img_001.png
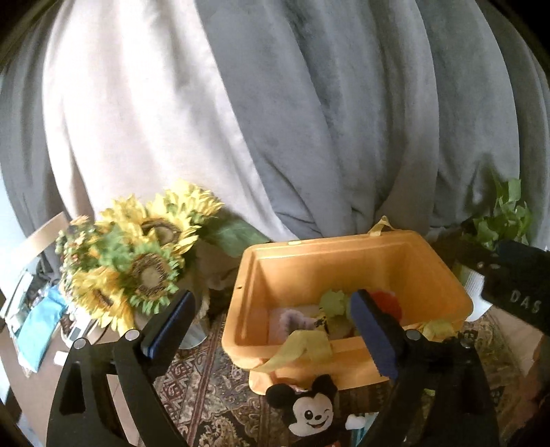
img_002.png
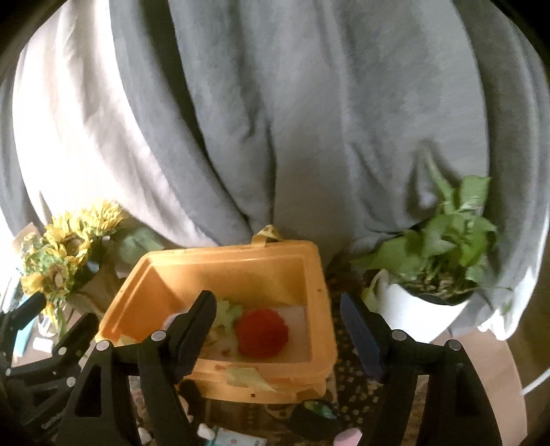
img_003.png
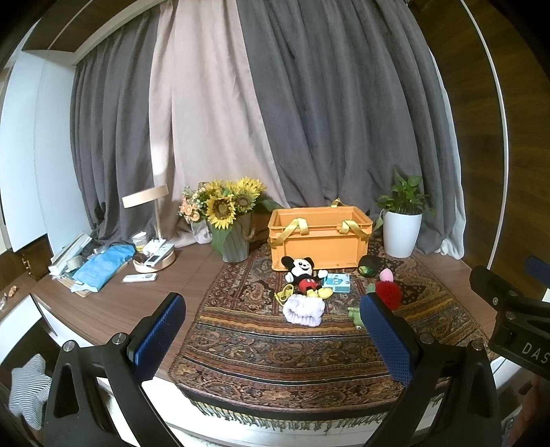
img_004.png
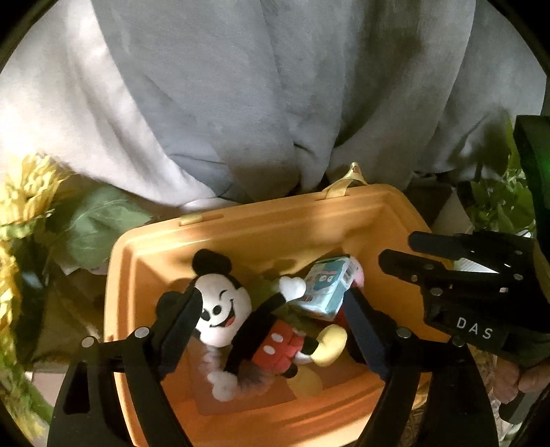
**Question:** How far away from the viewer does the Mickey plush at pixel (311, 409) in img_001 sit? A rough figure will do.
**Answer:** 18 centimetres.

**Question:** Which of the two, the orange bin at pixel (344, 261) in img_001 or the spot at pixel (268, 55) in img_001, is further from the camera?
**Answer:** The orange bin at pixel (344, 261) in img_001.

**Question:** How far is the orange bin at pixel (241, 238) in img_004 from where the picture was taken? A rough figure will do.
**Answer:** 18 centimetres.

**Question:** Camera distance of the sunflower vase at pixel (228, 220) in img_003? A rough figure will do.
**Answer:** 57 centimetres.

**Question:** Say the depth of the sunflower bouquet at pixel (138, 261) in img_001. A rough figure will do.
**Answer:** 19 centimetres.

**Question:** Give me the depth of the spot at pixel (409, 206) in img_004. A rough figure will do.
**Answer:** 19 centimetres.

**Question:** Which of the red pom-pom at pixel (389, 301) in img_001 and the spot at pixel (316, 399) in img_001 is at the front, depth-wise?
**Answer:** The spot at pixel (316, 399) in img_001.

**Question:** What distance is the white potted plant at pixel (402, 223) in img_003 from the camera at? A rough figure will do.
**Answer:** 57 centimetres.

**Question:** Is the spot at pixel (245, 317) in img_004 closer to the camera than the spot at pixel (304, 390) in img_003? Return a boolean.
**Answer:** True

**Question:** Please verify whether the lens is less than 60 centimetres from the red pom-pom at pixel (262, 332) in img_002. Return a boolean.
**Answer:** True

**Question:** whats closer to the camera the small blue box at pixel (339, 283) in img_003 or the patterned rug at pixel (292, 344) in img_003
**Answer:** The patterned rug.

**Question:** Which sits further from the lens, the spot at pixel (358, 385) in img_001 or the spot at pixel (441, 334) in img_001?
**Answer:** The spot at pixel (358, 385) in img_001.

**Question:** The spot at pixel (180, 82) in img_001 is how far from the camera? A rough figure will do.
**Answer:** 24 centimetres.

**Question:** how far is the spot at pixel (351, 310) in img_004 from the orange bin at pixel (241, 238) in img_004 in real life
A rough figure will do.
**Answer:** 12 centimetres.

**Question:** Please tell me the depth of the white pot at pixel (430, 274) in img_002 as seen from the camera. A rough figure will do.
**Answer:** 22 centimetres.

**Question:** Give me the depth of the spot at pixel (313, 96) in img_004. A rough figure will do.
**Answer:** 15 centimetres.

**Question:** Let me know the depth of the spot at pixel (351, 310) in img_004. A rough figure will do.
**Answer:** 10 centimetres.

